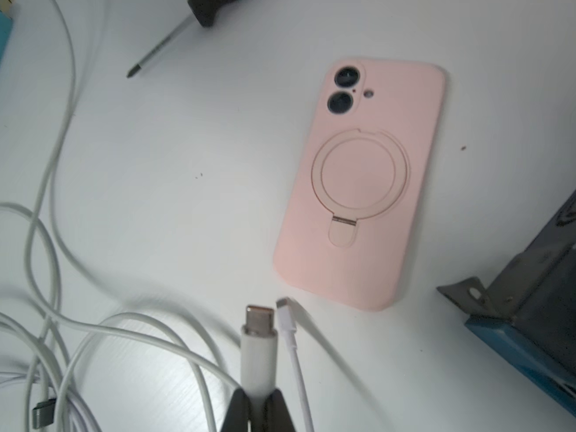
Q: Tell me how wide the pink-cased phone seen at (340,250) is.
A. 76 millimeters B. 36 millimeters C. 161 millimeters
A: A
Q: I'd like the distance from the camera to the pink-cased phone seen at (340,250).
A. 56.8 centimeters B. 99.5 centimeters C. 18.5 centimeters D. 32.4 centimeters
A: C
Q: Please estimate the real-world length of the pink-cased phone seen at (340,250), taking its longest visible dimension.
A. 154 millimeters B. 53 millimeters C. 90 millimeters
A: A
